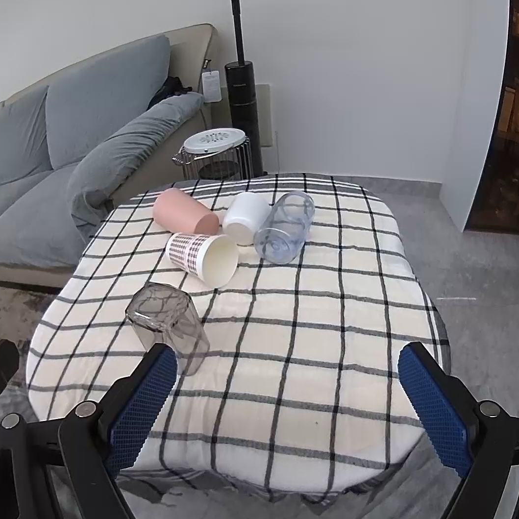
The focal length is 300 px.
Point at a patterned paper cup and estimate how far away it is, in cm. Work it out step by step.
Location: (208, 257)
Edge pixels: (190, 272), (216, 235)
Size in the image = √((216 − 190)² + (272 − 235)²) = 45 px
Actual size ≈ 6.0 cm
Distance = focal length × actual size ÷ size in the image = 300 × 6.0 ÷ 45 = 40.0 cm
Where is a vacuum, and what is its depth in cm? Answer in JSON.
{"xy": [240, 80], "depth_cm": 96.6}
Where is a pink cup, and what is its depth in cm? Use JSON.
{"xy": [175, 211], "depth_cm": 45.9}
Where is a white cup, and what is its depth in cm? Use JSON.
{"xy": [248, 211], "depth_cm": 44.8}
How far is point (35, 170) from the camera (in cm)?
114.3
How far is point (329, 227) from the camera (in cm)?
50.3
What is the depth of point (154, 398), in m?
0.09
